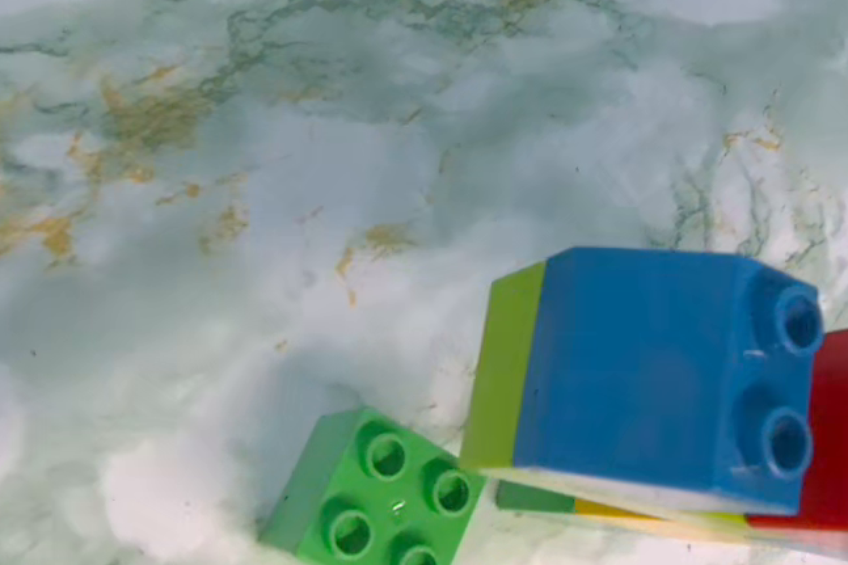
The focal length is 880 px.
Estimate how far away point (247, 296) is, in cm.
21.0
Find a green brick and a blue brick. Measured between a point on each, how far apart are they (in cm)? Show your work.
Green brick: pixel (376, 506), depth ≈ 18.2 cm
Blue brick: pixel (674, 342), depth ≈ 12.0 cm
Difference across the image ≈ 6.1 cm
Depth difference = 18.2 - 12.0 = 6.2 cm
Straight-line distance = √(difference across the image² + depth difference²) = √(6.1² + 6.2²) = 8.7 cm
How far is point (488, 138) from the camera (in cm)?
24.8
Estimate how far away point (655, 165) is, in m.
0.275
